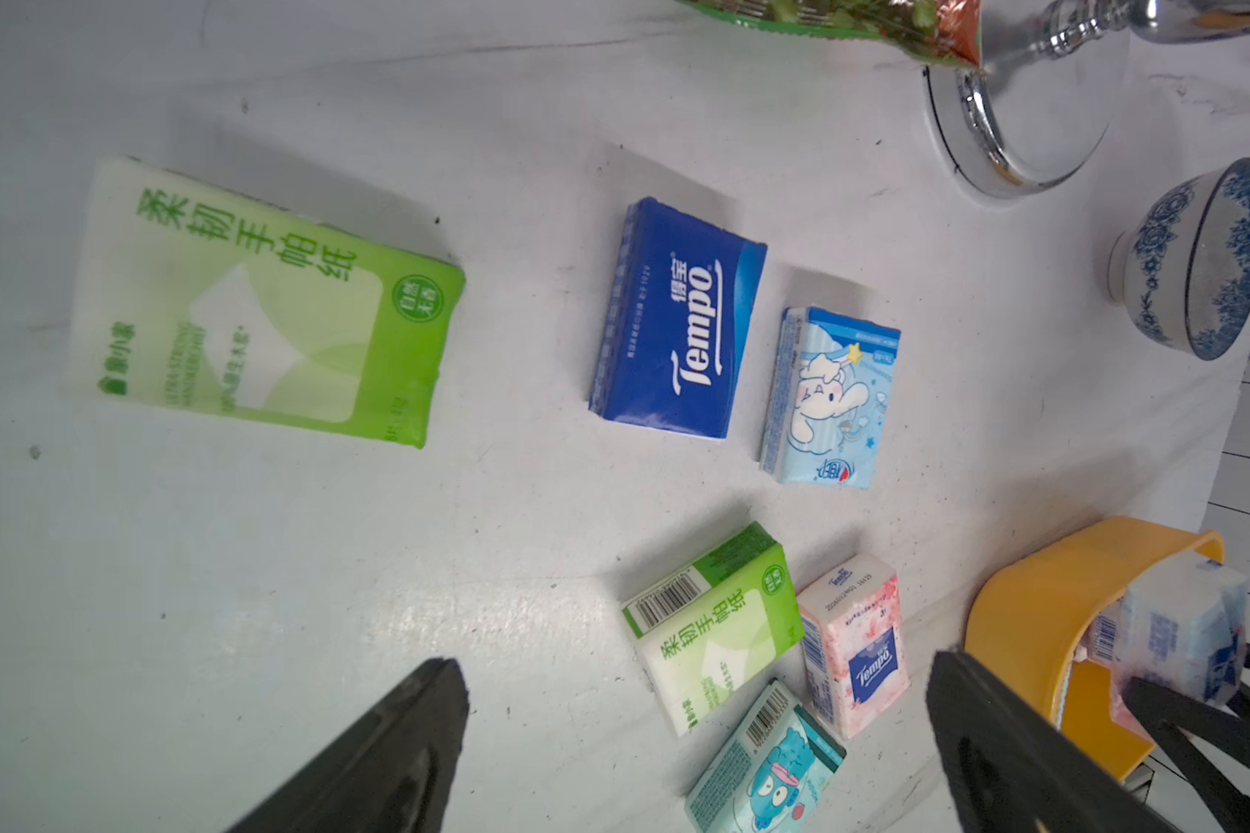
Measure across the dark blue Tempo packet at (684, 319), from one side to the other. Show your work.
True size: about 5.3 cm
Edges: (609, 304), (747, 333)
Size in pixels = sqrt((747 - 609)^2 + (333 - 304)^2) = 141 px
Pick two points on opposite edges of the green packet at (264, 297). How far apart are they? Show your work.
True size: about 5.0 cm
Edges: (238, 417), (283, 211)
Size in pixels = sqrt((283 - 238)^2 + (417 - 211)^2) = 211 px
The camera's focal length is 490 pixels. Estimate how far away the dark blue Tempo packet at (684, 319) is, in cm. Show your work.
Depth = focal length * true size / size in pixels = 490 * 5.3 / 141 = 18.4 cm
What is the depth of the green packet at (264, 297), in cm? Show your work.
Depth = focal length * true size / size in pixels = 490 * 5.0 / 211 = 11.6 cm
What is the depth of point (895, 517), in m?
0.292
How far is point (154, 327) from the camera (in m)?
0.114
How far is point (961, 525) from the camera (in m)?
0.325
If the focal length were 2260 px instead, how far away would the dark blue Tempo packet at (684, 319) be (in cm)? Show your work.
Depth = focal length * true size / size in pixels = 2260 * 5.3 / 141 = 85.0 cm
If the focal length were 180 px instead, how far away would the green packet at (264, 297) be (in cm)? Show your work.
Depth = focal length * true size / size in pixels = 180 * 5.0 / 211 = 4.3 cm
